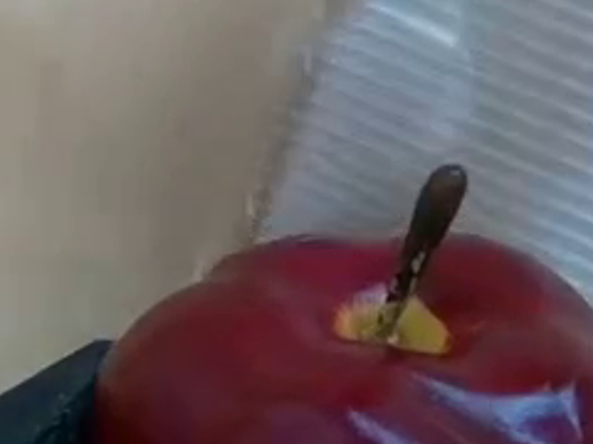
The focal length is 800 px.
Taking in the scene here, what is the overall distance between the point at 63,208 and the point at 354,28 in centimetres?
5.6

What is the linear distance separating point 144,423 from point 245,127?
0.06 meters

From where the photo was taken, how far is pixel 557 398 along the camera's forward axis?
0.259ft

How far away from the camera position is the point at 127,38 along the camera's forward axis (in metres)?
0.12

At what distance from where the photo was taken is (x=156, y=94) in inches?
4.94

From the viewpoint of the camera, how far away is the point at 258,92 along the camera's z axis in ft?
0.42

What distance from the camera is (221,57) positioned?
0.12 metres

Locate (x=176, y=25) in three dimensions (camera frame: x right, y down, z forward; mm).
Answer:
(-18, -30, 121)

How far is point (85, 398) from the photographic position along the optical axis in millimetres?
87

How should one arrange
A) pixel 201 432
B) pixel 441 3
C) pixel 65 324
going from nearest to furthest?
pixel 201 432, pixel 441 3, pixel 65 324

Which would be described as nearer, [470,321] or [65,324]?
[470,321]

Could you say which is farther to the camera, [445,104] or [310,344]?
[445,104]

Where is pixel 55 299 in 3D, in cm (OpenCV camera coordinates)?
(-4.3, 1.4, 14.0)

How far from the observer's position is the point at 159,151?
0.13 m

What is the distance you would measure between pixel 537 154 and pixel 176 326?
0.230 ft

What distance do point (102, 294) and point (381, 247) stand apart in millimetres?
65

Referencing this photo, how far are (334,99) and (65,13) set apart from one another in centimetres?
4.3

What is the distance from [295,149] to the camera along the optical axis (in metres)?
0.13

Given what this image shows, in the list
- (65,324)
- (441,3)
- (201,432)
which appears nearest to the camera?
(201,432)

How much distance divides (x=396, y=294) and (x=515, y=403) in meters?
0.02

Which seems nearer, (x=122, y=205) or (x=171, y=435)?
(x=171, y=435)

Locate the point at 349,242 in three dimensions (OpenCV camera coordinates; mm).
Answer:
(6, 3, 95)

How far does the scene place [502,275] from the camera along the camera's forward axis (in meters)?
0.09
